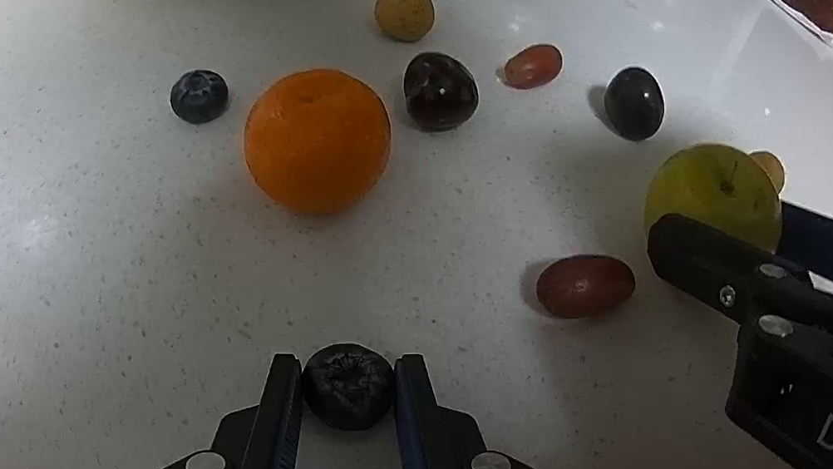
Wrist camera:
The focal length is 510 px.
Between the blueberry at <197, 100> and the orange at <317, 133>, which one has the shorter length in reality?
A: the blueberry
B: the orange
A
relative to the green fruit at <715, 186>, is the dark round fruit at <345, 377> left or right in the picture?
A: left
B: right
A
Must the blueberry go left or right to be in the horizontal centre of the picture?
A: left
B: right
B
